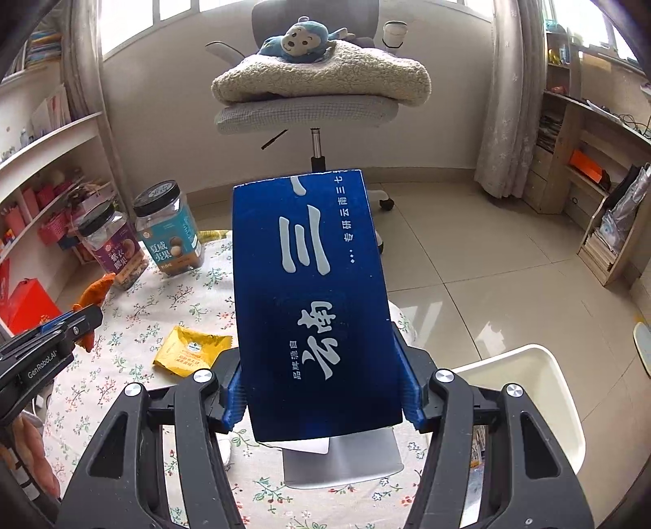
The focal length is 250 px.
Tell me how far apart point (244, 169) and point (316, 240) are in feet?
4.144

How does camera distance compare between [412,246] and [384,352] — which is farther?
[412,246]

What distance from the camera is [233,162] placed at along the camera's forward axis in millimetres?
1152

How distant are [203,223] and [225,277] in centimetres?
86.1

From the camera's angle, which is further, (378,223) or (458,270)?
(378,223)

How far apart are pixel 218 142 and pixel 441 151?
1180 millimetres

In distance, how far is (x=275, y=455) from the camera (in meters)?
0.200

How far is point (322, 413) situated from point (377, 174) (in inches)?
51.95

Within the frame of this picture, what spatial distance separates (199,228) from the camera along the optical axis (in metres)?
1.069

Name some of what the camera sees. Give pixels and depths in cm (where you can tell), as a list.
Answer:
- white bin (547, 388)
- yellow snack packet (191, 352): 29.0 cm
- blue carton (313, 293): 9.3 cm

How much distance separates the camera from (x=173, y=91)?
830 mm

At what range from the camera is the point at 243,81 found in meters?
0.464

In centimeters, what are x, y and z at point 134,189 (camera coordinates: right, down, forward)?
(-111.2, -44.6, 110.0)

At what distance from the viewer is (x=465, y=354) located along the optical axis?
1.746 ft

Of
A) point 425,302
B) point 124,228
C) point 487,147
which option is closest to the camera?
point 124,228

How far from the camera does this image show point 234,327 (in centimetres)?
33.3

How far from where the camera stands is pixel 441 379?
73mm

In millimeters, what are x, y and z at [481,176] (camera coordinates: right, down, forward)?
(836, -478, 1099)
